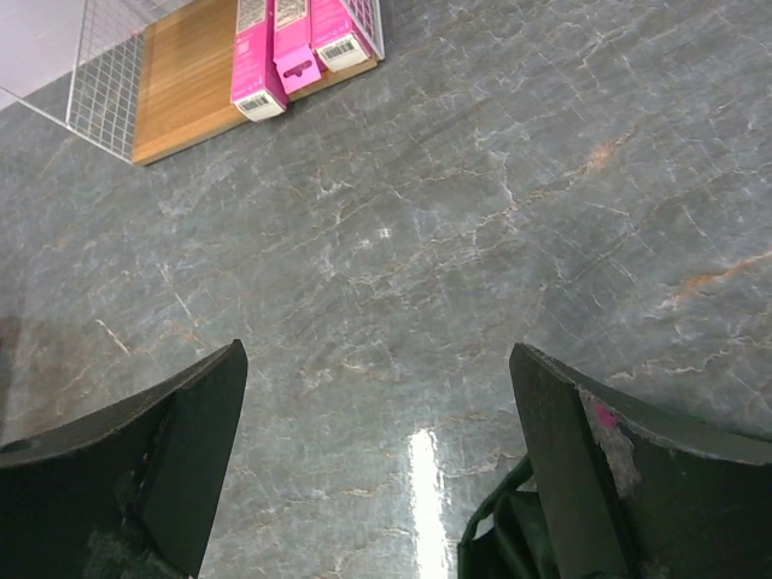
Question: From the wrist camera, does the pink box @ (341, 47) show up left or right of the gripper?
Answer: Left

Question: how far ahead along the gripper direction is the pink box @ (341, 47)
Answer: 31.2 cm

